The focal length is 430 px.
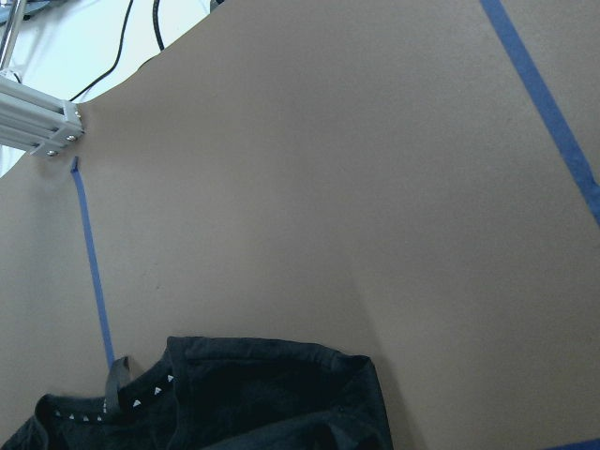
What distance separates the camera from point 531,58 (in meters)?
0.261

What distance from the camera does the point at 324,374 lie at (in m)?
0.292

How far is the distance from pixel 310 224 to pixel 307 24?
0.525ft

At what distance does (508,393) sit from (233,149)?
26.2cm

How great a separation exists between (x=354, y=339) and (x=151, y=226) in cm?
21.4

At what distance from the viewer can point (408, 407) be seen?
269mm

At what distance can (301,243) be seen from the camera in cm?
31.9

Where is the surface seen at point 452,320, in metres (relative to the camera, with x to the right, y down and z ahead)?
(0.092, 0.059, 0.263)

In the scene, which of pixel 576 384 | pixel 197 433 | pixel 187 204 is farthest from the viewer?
pixel 187 204

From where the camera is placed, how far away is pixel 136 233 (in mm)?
402

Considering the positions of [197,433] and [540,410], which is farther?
[197,433]

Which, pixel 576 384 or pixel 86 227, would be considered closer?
pixel 576 384

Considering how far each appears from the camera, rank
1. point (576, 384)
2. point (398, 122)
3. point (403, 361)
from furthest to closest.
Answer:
point (398, 122)
point (403, 361)
point (576, 384)

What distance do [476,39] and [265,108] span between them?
0.529ft

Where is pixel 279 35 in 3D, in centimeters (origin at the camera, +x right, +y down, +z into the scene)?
(-1.7, -15.4, 35.4)

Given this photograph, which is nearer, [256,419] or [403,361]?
[403,361]

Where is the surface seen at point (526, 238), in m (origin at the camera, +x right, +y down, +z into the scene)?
(0.130, 0.009, 0.250)

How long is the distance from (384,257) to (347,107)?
0.113 metres

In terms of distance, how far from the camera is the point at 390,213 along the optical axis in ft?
0.954

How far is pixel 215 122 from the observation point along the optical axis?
0.375 metres

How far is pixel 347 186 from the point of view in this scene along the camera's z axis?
0.308m

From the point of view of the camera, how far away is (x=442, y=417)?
0.259 metres

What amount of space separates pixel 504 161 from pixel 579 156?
0.126ft
